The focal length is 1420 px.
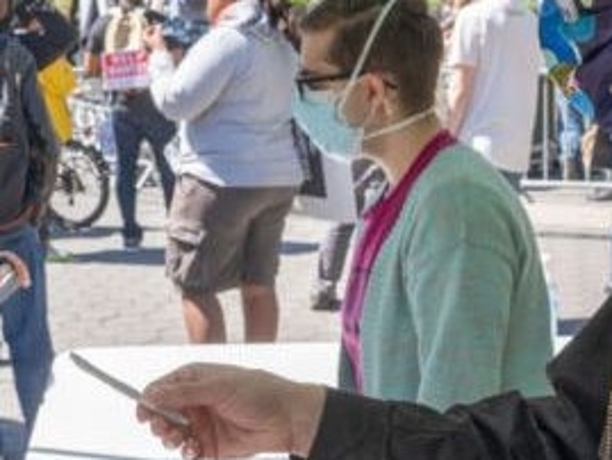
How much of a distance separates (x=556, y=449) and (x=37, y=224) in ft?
11.8

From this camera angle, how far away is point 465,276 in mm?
2267

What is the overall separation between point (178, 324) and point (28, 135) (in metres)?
2.69

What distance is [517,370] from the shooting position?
2.42m

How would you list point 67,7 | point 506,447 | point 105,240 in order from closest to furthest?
point 506,447, point 105,240, point 67,7

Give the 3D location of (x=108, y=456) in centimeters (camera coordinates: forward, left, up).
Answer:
(302, 42, -48)

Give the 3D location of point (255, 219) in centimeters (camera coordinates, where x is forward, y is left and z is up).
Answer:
(567, 20, 4)

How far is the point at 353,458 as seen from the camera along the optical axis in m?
1.82

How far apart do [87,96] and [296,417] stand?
10.4 meters

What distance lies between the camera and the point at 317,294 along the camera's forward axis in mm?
7823

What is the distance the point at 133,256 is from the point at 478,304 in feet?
23.6

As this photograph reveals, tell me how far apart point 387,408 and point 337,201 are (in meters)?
4.63

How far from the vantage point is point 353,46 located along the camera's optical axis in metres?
2.83

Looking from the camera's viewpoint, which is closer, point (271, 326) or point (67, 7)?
point (271, 326)

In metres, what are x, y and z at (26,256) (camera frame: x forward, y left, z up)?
(4.95, 0.99, -0.09)

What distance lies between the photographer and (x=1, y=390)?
639 cm

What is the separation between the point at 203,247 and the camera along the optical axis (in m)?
5.51

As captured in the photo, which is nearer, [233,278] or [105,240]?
[233,278]

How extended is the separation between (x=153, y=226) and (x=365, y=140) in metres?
7.83

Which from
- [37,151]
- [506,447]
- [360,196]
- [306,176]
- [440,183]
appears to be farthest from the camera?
[360,196]

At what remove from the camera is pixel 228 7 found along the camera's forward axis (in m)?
5.73

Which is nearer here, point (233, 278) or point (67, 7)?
point (233, 278)

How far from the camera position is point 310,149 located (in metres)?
6.07
